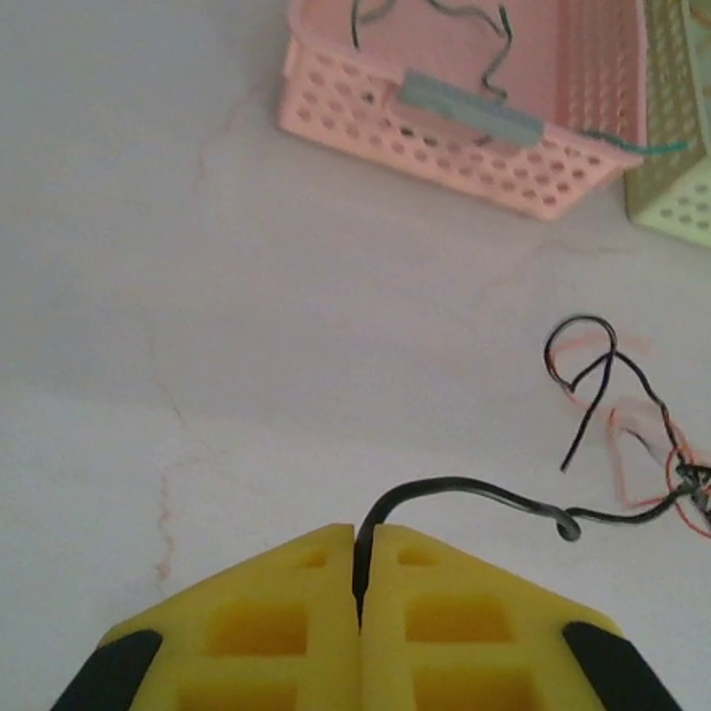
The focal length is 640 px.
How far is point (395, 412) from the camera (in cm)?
33.6
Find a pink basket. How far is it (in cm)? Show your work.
Location: (482, 154)
Opposite edges: (281, 78), (643, 78)
Size in pixels = 643 - 281 = 362 px
True size ≈ 21.6 cm
Depth = focal length * true size / size in pixels = 640 * 21.6 / 362 = 38.2 cm
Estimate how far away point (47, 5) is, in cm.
37.4
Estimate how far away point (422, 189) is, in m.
0.40
